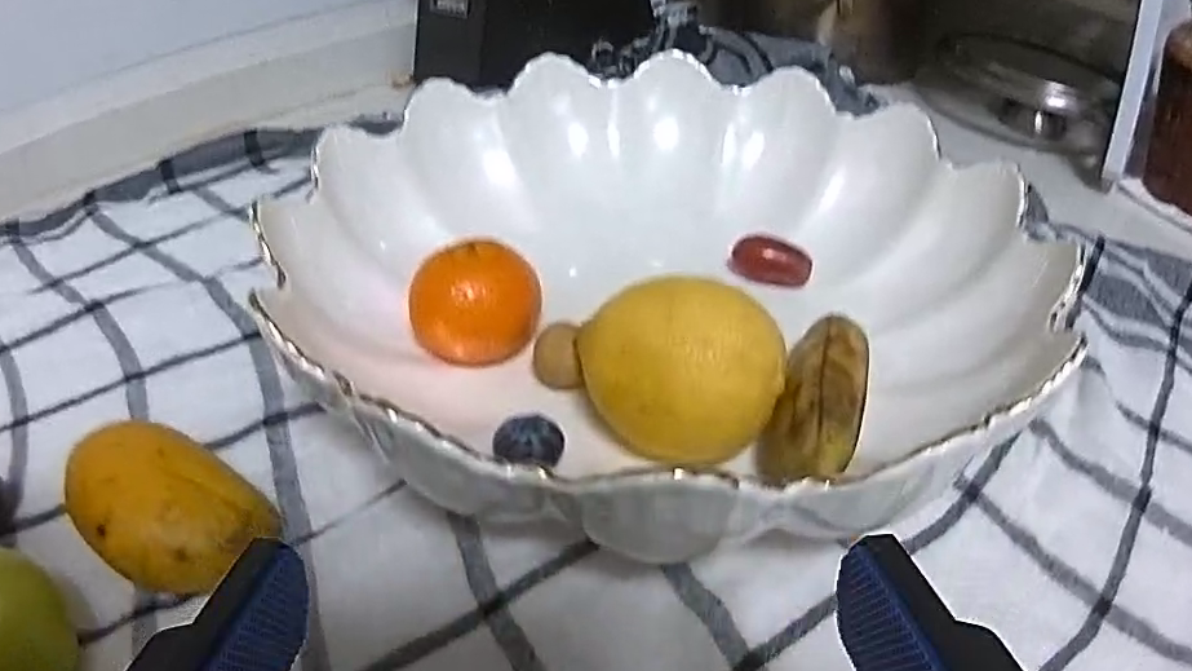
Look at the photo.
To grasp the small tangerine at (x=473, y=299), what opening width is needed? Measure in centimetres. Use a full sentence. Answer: Measured across, the small tangerine at (x=473, y=299) comes to 4.7cm.
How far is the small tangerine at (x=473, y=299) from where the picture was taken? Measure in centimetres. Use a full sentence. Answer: From the lens, the small tangerine at (x=473, y=299) is about 27.1cm away.
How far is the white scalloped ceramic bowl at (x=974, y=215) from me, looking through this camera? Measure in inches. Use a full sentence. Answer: Measured from the camera, the white scalloped ceramic bowl at (x=974, y=215) is 11.6in away.
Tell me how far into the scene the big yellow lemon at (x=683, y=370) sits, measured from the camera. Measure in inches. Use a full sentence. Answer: In camera coordinates, the big yellow lemon at (x=683, y=370) has a depth of 8.6in.
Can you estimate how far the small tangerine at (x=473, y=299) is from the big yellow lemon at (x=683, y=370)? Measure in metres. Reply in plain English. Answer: Straight-line distance, the big yellow lemon at (x=683, y=370) to the small tangerine at (x=473, y=299): 0.085m.
